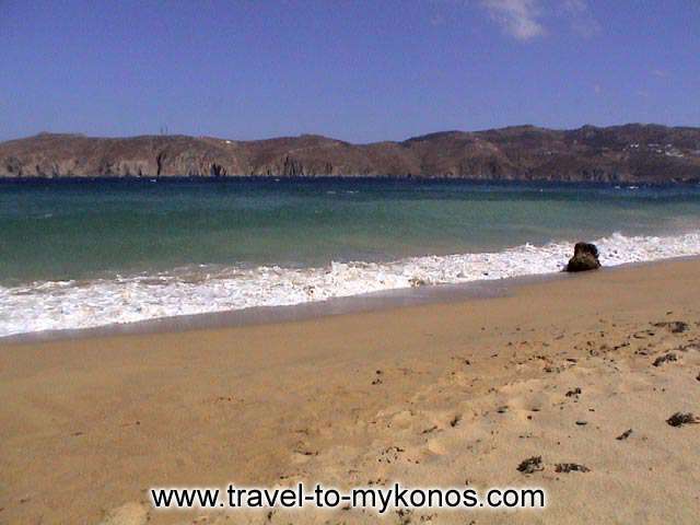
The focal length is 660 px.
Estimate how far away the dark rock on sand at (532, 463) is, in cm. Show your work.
Edge pixels: (517, 469), (543, 461)
Actual size ~ 14.4 cm
Size in the image = sqrt((543 - 517)**2 + (469 - 461)**2) = 27 px
Depth = focal length * actual size / size in the image = 660 * 14.4 / 27 = 352.0 cm
